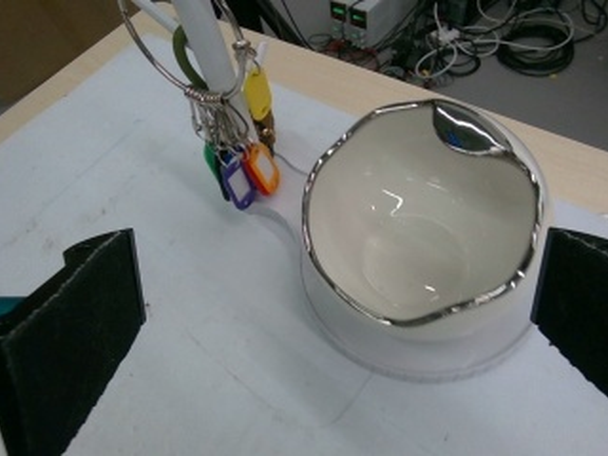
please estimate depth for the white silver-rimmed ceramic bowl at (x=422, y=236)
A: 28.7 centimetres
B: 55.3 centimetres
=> A
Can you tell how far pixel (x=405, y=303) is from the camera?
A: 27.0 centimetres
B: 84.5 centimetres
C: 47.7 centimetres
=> A
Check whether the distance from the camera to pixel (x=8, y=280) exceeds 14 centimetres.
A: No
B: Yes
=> B
